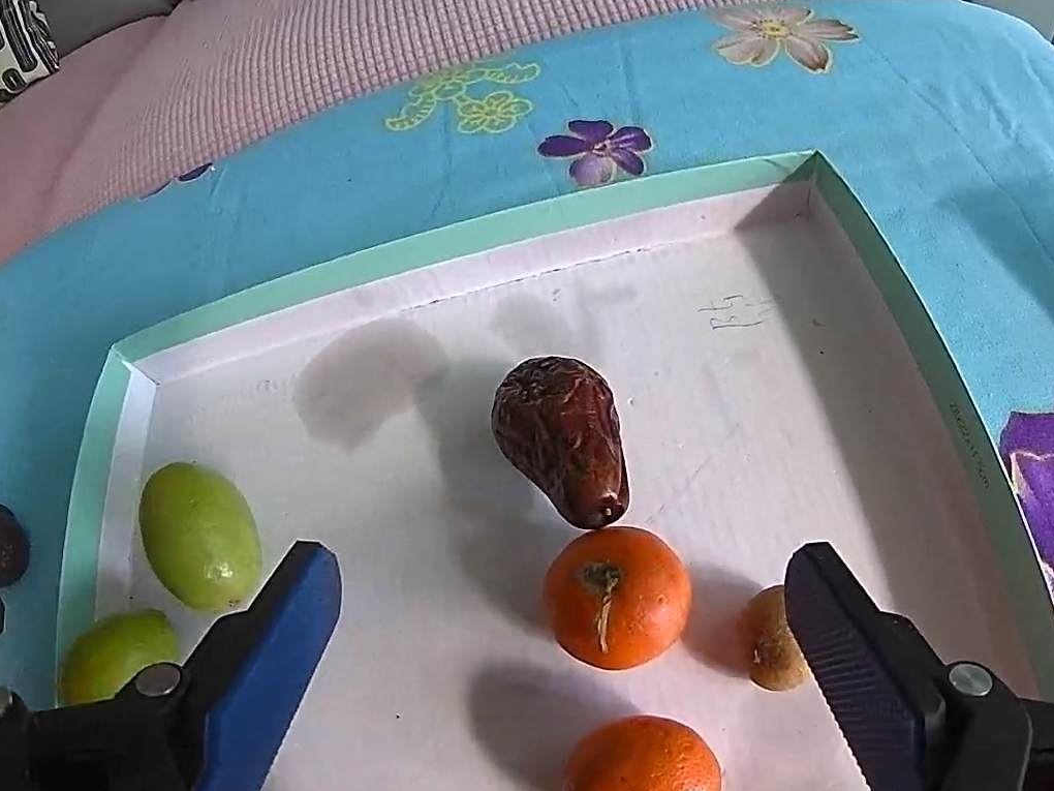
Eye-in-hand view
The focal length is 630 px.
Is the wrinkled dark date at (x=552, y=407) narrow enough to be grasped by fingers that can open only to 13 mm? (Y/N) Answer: N.
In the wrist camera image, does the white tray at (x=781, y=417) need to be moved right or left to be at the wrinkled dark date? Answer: Left.
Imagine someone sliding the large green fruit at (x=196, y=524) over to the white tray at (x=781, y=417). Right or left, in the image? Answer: Right.
